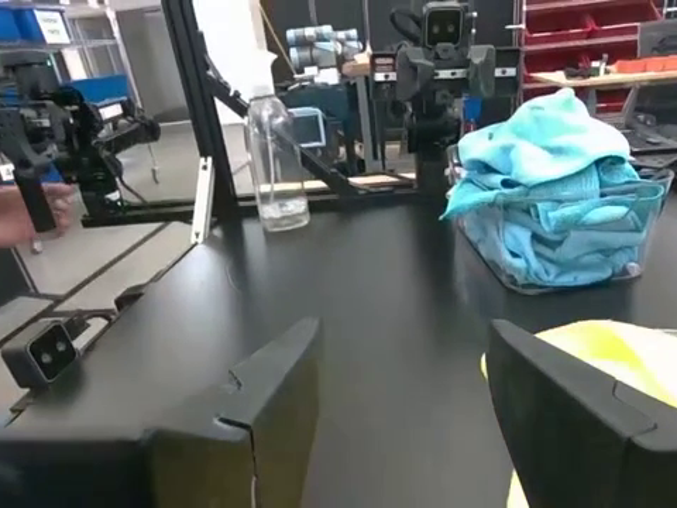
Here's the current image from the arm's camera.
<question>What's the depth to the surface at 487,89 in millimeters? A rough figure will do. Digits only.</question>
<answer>515</answer>
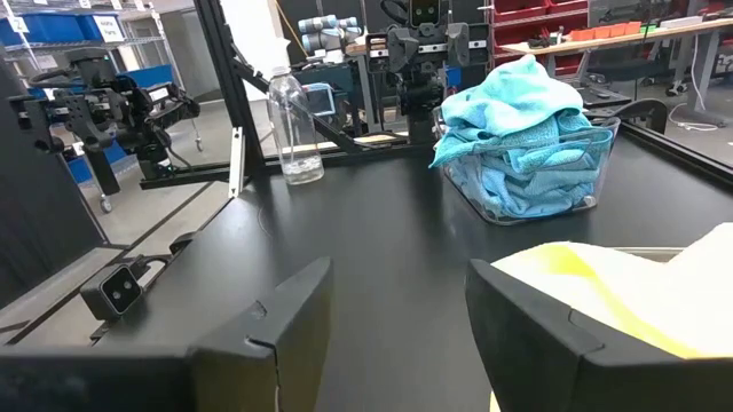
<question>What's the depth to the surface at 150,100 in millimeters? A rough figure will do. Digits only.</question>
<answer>800</answer>
